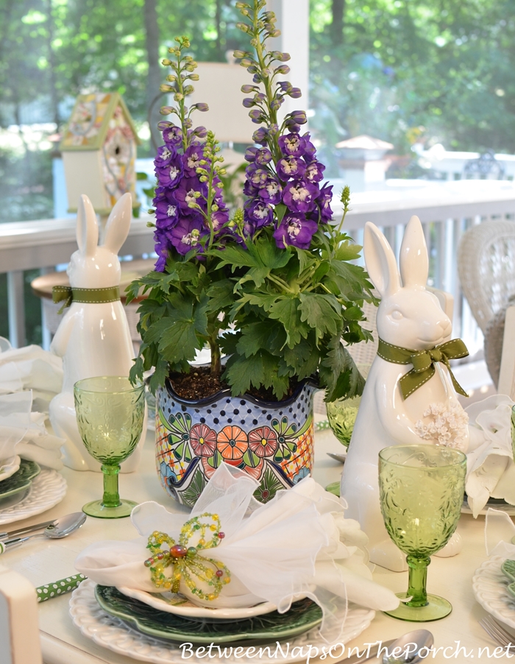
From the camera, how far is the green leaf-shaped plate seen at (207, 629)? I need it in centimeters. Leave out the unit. 110.2
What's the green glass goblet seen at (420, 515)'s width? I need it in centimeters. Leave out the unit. 7.1
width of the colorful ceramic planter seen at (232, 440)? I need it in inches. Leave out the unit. 6.9
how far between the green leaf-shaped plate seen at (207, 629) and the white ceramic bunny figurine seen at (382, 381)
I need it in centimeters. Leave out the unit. 33.7
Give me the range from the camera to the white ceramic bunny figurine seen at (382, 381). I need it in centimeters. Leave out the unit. 128.6
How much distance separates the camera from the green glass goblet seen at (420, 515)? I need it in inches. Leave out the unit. 44.8
